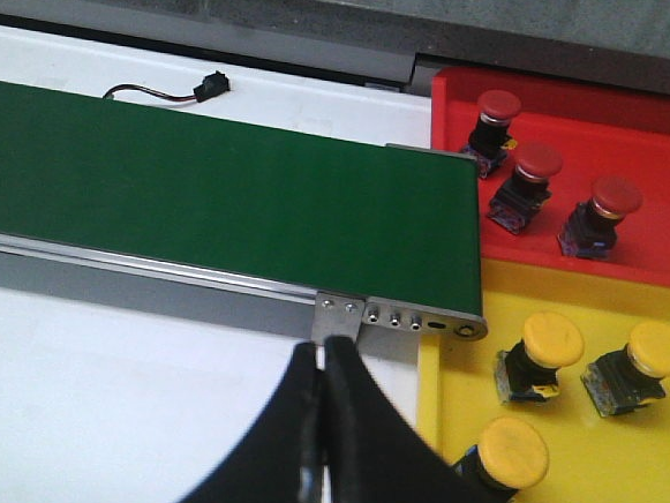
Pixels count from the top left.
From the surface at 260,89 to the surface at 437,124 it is 196 millimetres.
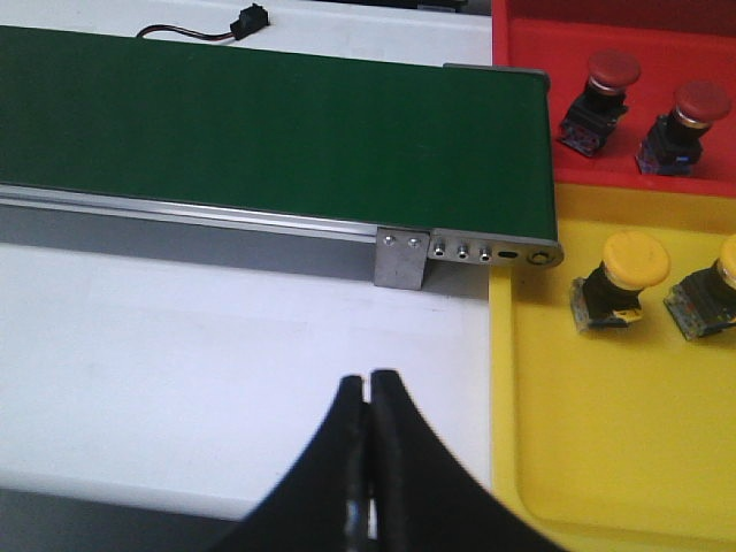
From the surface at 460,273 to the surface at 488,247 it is 67 millimetres.
